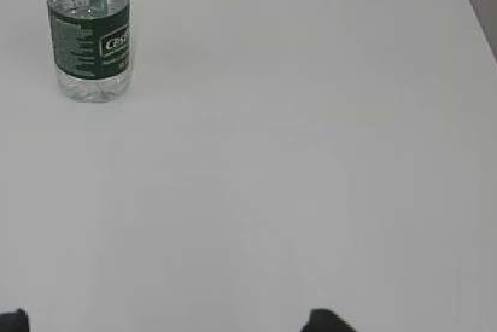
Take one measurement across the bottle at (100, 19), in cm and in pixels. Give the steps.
Actual size ≈ 5.7 cm
Opposite edges: (50, 21), (129, 18)
Apparent size = sqrt((129 - 50)^2 + (21 - 18)^2) = 79 px
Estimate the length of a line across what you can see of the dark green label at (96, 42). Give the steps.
Actual size ≈ 5.6 cm
Opposite edges: (53, 44), (129, 41)
Apparent size = sqrt((129 - 53)^2 + (44 - 41)^2) = 76 px
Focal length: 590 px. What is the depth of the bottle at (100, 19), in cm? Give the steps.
Depth = focal length * actual size / apparent size = 590 * 5.7 / 79 = 42.6 cm
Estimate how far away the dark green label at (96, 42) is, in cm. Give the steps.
Depth = focal length * actual size / apparent size = 590 * 5.6 / 76 = 43.5 cm
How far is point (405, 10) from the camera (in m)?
0.570
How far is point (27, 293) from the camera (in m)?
0.368
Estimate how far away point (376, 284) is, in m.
0.384
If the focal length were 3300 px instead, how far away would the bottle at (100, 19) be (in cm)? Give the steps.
Depth = focal length * actual size / apparent size = 3300 * 5.7 / 79 = 238.1 cm
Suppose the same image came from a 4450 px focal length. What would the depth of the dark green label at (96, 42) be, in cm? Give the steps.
Depth = focal length * actual size / apparent size = 4450 * 5.6 / 76 = 327.9 cm
